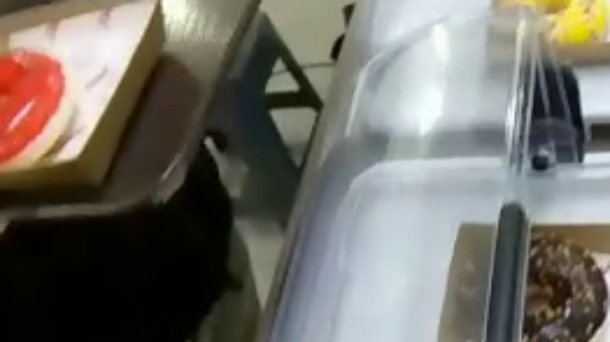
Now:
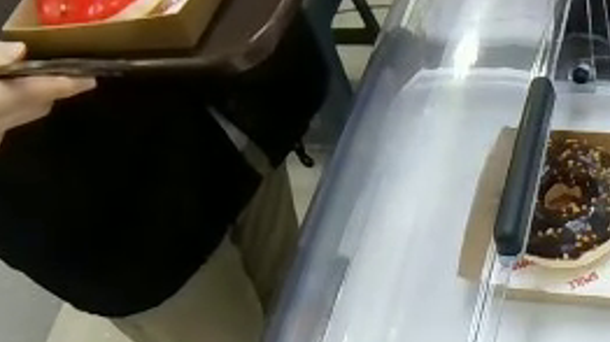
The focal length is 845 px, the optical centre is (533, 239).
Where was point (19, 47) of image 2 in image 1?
out of view
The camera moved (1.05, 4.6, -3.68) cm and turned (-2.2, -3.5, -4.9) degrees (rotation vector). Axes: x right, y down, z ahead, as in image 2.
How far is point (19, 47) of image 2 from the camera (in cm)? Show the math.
Same point in image 1: out of view, so can't triangulate
Depth by eye ≈ 38.2 cm
